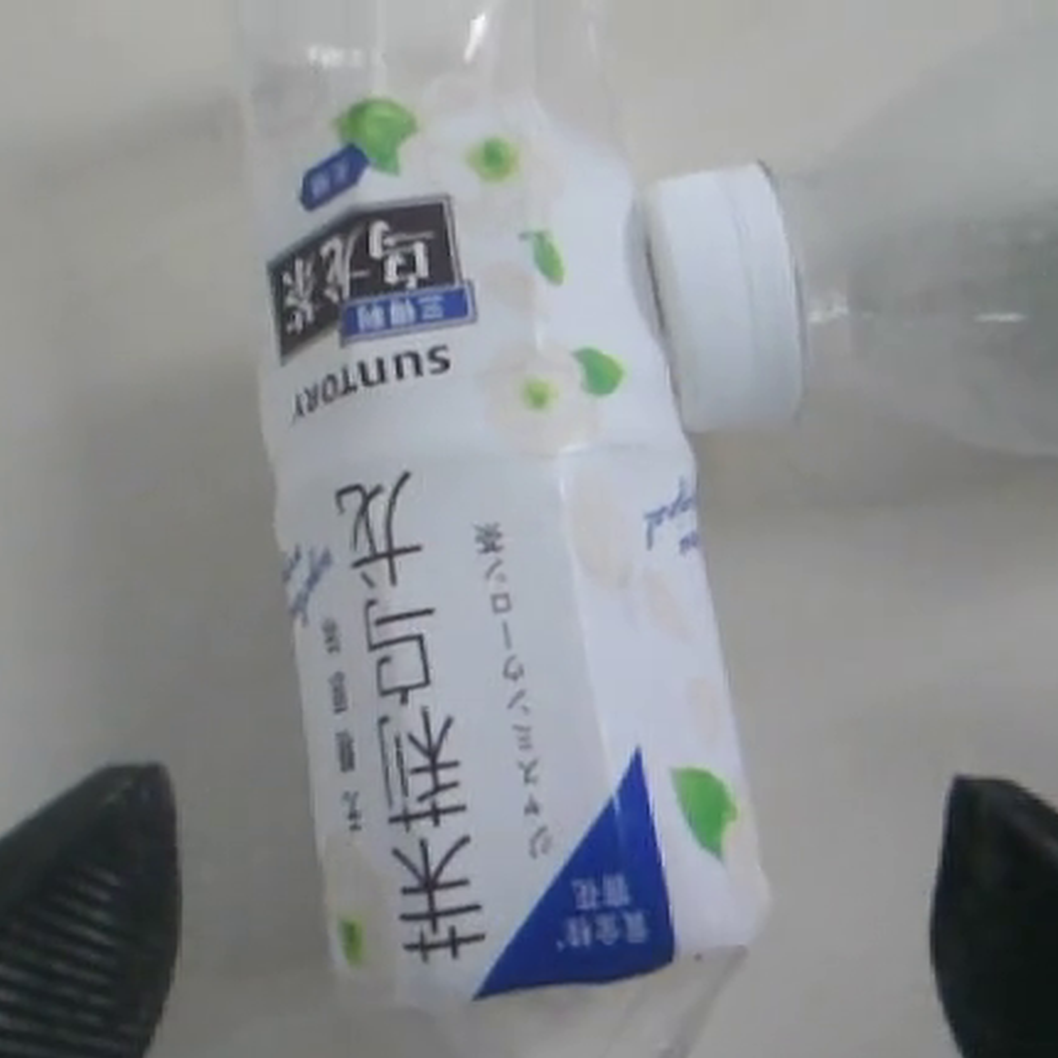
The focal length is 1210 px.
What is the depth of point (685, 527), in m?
0.171
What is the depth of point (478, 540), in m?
0.157
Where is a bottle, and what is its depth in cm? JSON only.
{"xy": [544, 879], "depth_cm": 14.7}
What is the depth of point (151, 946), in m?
0.112
